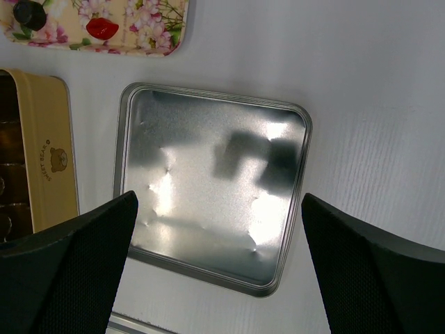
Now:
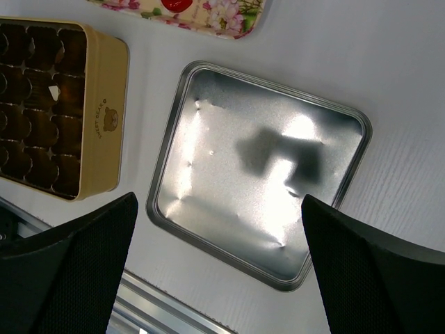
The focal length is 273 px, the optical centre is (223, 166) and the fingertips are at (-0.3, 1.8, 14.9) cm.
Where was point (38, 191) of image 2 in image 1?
out of view
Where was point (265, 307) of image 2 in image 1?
[249, 318]
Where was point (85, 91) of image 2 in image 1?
[23, 136]
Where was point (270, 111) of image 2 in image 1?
[215, 120]
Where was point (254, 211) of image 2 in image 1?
[224, 220]
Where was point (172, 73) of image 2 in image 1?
[112, 100]
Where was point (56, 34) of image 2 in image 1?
out of view
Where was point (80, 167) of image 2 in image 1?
[31, 214]
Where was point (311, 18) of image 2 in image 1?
[233, 25]
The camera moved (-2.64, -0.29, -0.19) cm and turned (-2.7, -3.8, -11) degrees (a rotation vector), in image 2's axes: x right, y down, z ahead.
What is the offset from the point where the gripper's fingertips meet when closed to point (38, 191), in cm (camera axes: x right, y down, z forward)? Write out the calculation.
Same point in image 1: out of view, so can't triangulate
Depth by eye ≈ 30.8 cm
Right of the camera ≈ -21.1 cm
Down from the camera ≈ 2.8 cm
Offset = (right, down, depth) − fingertips = (-21.1, 2.8, 30.8) − (-0.3, 1.8, 14.9) = (-20.8, 1.0, 15.9) cm
Between the fingers? no
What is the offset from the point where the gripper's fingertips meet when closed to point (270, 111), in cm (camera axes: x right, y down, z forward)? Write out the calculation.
Same point in image 1: (215, 120)
Lens distortion: small
With the camera's turn undone = (215, 120) rotated by (2.7, 3.8, 11) degrees = (243, 108)
Disparity in x = 243 − 270 = -27 px
Pixels from centre = 243 − 223 = 20 px
Depth = (focal length × move right − pixels from centre × move ahead) ÷ disparity = (273 × (-2.64) − 20 × (-0.19)) ÷ (-27) = (-720.72 − (-3.8)) ÷ (-27) = -716.92 ÷ (-27) = 26.6 cm
Right of the camera = (x − centre x) × depth ÷ focal length = (270 − 223) × 26.6 ÷ 273 = 4.6 cm
Down from the camera = (y − centre y) × depth ÷ focal length = (111 − 166) × 26.6 ÷ 273 = -5.4 cm
Offset = (right, down, depth) − fingertips = (4.6, -5.4, 26.6) − (-0.3, 1.8, 14.9) = (4.9, -7.2, 11.7) cm
Between the fingers? no
